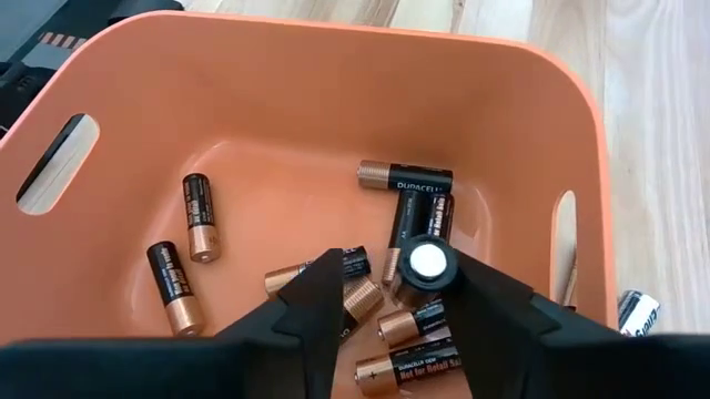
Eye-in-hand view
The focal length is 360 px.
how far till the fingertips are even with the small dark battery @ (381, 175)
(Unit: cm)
8.3 cm

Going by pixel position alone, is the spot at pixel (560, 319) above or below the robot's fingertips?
below

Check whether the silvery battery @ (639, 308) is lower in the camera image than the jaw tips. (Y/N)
Y

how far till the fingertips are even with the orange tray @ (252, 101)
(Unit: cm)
9.6 cm

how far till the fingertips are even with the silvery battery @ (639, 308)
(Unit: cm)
2.7 cm

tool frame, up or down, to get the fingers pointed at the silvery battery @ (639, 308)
down

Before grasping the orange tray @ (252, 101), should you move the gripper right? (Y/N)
N

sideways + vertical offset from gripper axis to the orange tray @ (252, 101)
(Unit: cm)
6.5 cm to the left / 3.9 cm up

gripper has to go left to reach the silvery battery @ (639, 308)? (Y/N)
N

